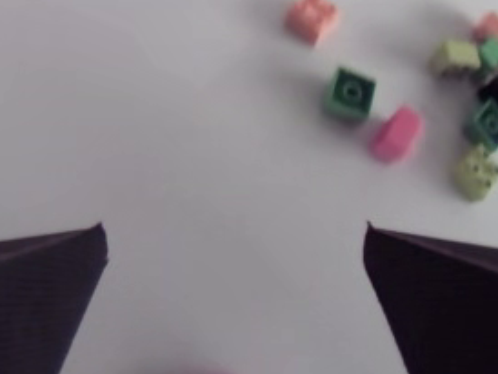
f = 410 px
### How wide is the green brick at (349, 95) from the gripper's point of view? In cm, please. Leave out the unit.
3.5

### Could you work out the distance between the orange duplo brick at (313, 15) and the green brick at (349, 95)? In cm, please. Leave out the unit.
6.9

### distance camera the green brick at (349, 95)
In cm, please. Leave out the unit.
29.2

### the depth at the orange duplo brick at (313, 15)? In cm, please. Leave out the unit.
30.7

